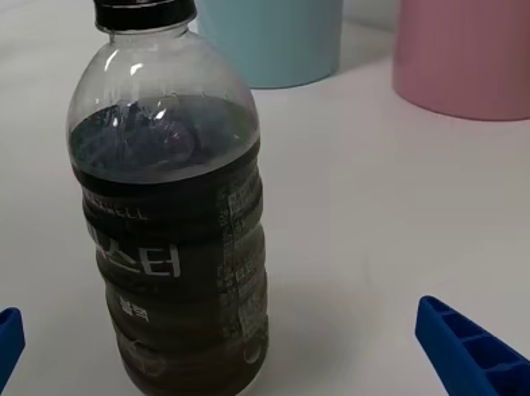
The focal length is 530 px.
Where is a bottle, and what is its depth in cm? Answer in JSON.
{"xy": [167, 191], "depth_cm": 16.5}
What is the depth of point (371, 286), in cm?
28.1
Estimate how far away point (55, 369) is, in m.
0.25
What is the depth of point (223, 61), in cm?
18.1
